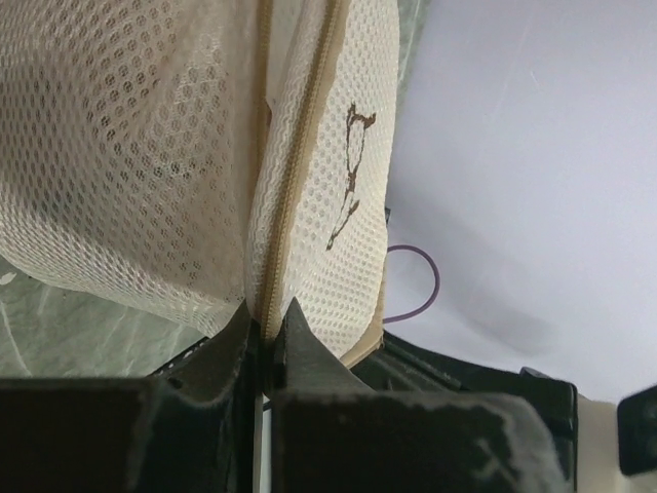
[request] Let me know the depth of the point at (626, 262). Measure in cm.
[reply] 58.4 cm
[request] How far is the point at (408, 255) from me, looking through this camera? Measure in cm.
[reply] 73.9 cm
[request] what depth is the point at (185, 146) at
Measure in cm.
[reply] 13.2 cm
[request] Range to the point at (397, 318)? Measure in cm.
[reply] 79.0 cm
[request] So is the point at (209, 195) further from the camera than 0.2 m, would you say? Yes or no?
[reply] no
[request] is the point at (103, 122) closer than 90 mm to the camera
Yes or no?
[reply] no
